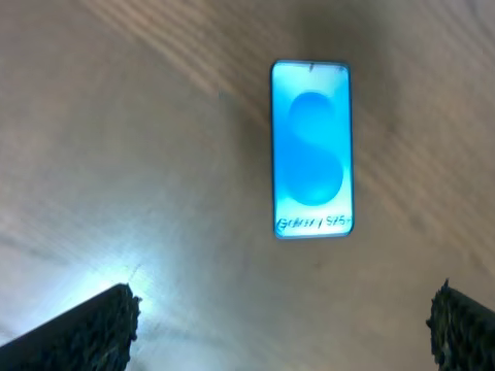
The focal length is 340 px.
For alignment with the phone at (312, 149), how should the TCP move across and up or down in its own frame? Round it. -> Shift 2 centimeters to the right and 3 centimeters down.
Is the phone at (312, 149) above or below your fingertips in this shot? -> In the shot, the phone at (312, 149) is above the fingertips.
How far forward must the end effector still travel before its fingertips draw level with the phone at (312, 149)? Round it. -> 21 centimeters.
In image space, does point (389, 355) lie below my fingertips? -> Yes.
